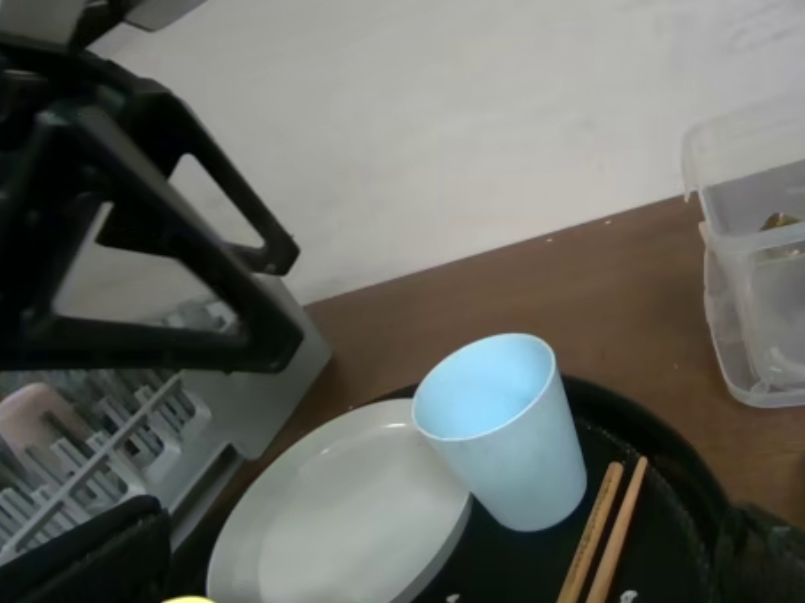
[request] Quick check: fingertips to the plate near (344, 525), along the approach axis, how far?
(A) 21.1 centimetres (B) 4.5 centimetres (C) 9.7 centimetres
[reply] (A)
[request] Quick check: fingertips to the light-blue cup, along the approach axis, how far?
(A) 14.3 centimetres (B) 8.5 centimetres (C) 23.9 centimetres
[reply] (A)
[request] Camera view: the plate left or right of the gripper?
(A) right (B) left
[reply] (B)
[request] is it lined up with the light-blue cup within 4.9 centimetres or not
(A) No (B) Yes
[reply] (A)
